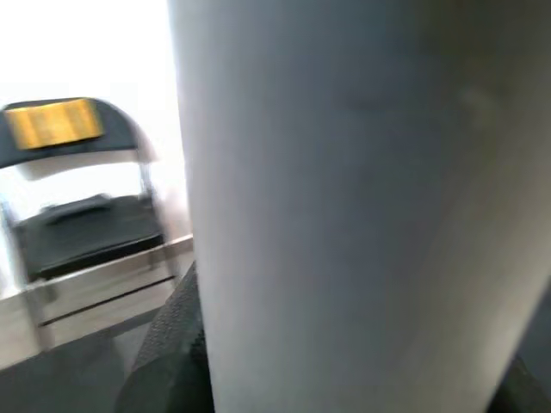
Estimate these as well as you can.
Operator: How far from the camera would you say point (x=327, y=157) is?
Robot: 5 cm
Operator: How far does point (x=234, y=265) lie from the point of view of this shot?
Robot: 6 cm
Operator: How far is point (x=348, y=391) from me, looking through this camera?
Robot: 6 cm
Operator: Depth of point (x=392, y=236) from the viewer?
Robot: 5 cm
Operator: Can you tell how far point (x=343, y=348) is from the camera?
Robot: 6 cm
Operator: At what distance from the camera does point (x=283, y=73) appear?
Robot: 4 cm
Operator: Compute the depth of point (x=297, y=158) in camera coordinates.
Robot: 5 cm
